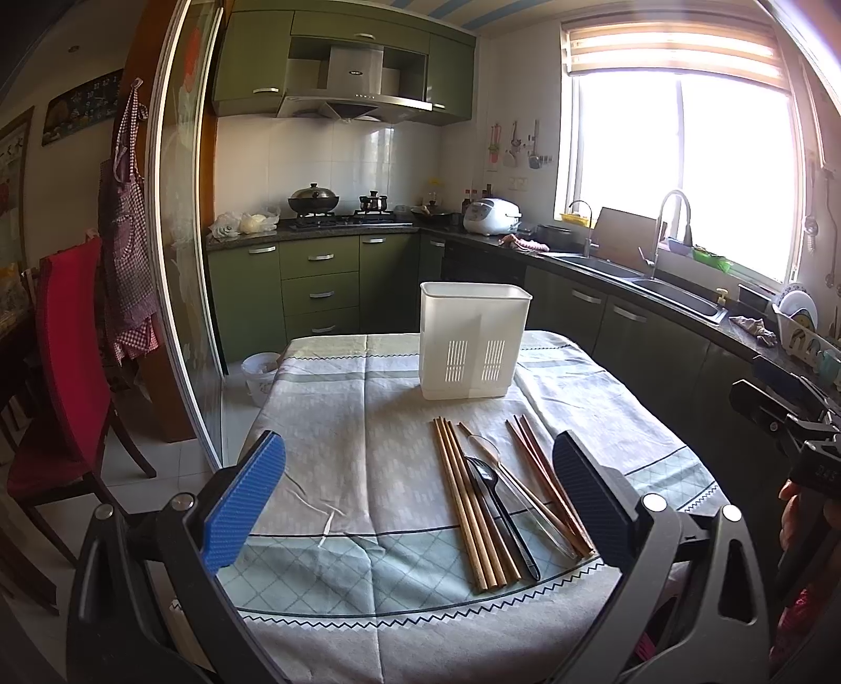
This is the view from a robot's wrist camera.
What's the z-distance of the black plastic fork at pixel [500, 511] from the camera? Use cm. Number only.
28.3

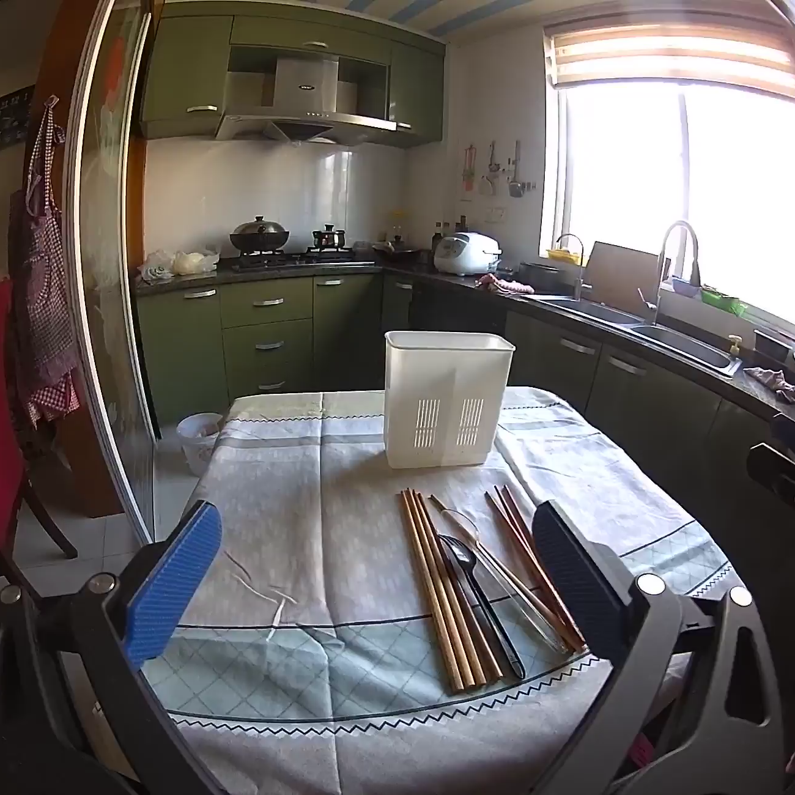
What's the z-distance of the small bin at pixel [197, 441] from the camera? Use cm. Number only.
143.2

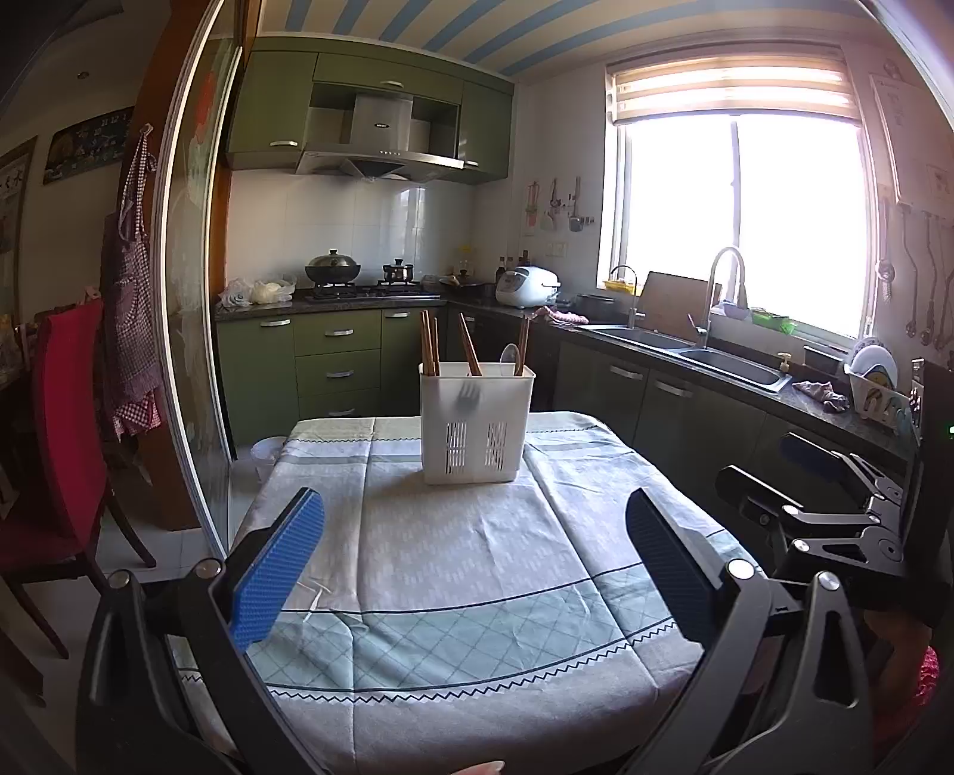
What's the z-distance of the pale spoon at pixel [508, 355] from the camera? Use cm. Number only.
49.9

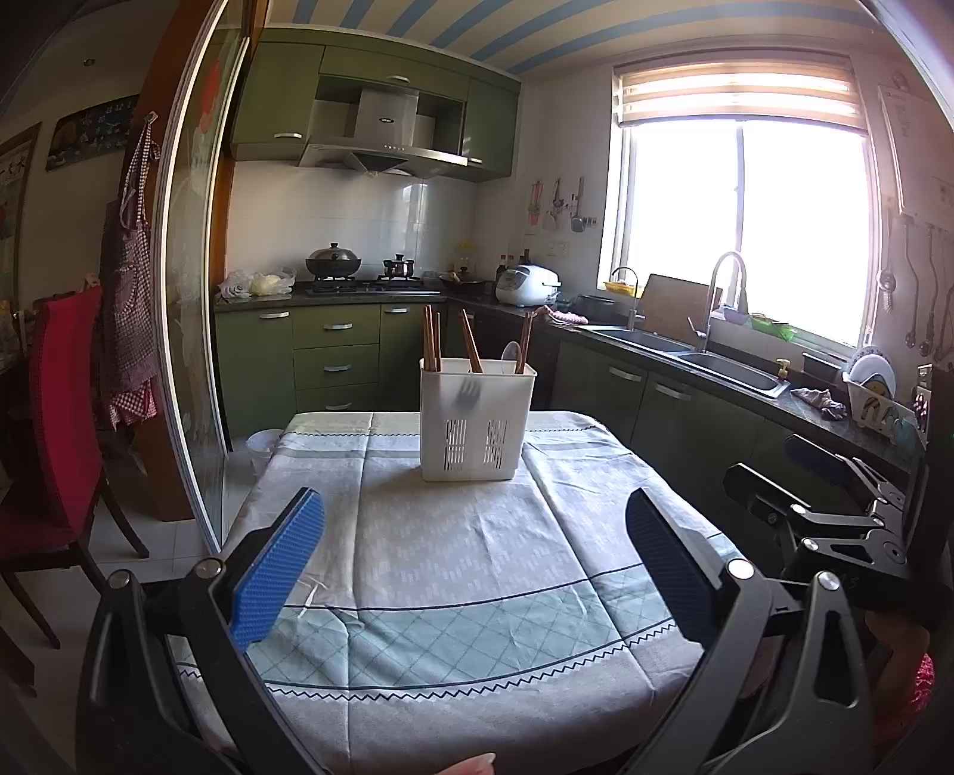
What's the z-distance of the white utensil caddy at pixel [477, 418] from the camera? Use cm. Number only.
45.9

